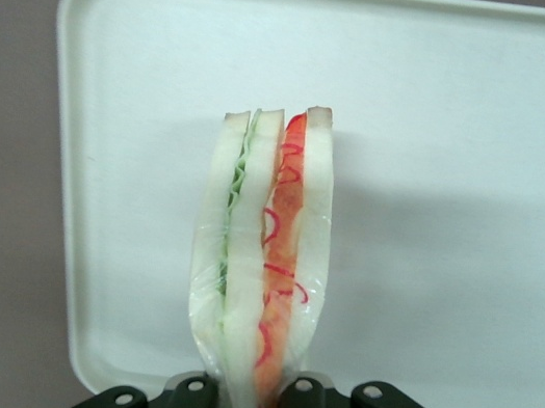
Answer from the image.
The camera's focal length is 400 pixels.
What depth does the camera see the tray at (490,179) at?
approximately 22.7 centimeters
How far off is the point at (9,166) from whoever took this picture?
approximately 25.0 centimeters
Can you tell how far the point at (22,69) is from the camera?
approximately 23.6 centimeters
The point at (161,221) to the tray at (490,179), how far?
approximately 19.5 centimeters
